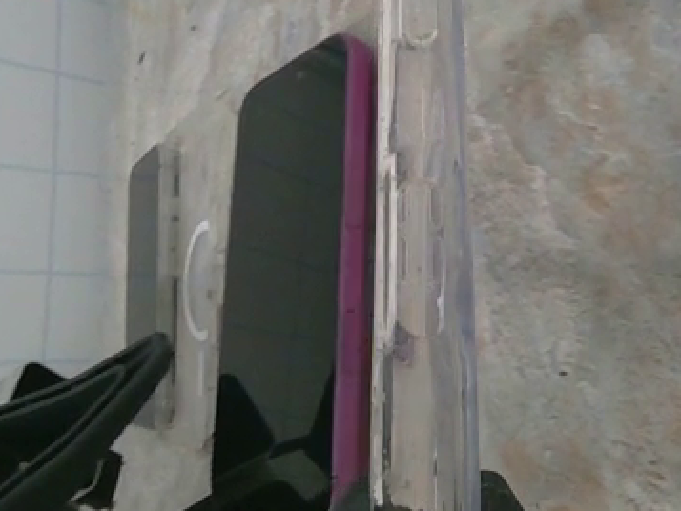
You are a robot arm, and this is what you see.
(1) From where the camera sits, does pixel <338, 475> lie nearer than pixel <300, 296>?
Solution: yes
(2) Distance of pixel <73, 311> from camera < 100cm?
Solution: yes
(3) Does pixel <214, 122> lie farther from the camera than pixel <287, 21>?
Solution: yes
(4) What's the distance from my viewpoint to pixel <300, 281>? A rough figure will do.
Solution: 22cm
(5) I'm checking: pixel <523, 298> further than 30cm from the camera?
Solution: no
